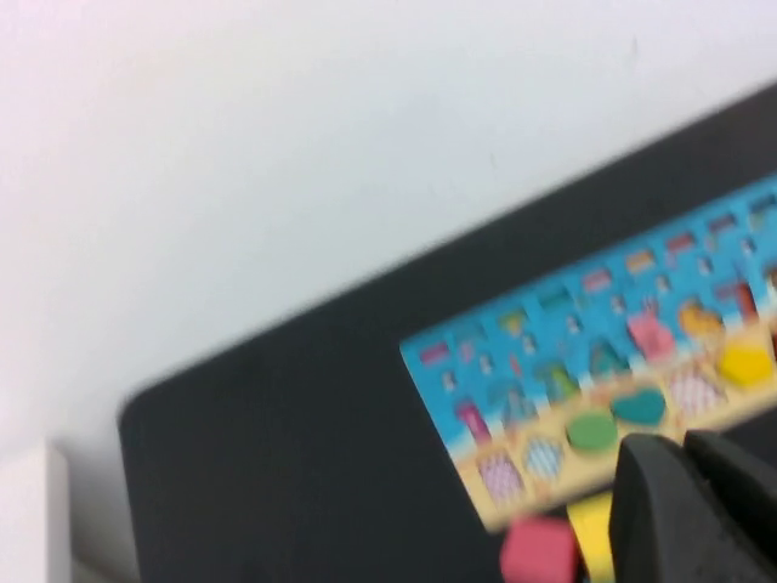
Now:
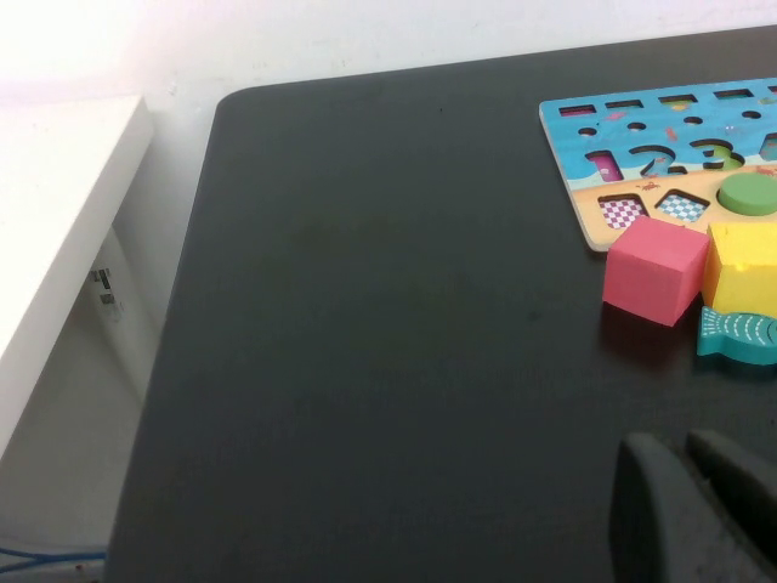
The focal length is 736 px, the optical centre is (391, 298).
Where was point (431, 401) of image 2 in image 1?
out of view
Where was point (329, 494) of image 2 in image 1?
out of view
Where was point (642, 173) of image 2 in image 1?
[503, 422]
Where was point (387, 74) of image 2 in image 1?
[260, 336]
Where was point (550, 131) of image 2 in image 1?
[419, 386]
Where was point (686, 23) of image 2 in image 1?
[496, 207]
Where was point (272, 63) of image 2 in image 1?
[154, 364]
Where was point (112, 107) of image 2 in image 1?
[23, 462]
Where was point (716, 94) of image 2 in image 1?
[541, 302]
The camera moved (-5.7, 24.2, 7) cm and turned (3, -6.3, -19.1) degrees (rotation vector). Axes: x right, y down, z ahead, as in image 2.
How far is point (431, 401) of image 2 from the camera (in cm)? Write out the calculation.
In image 1: out of view, so can't triangulate
Estimated depth ≈ 35.1 cm
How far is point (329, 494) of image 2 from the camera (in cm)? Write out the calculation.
In image 1: out of view, so can't triangulate
Estimated depth ≈ 31.4 cm
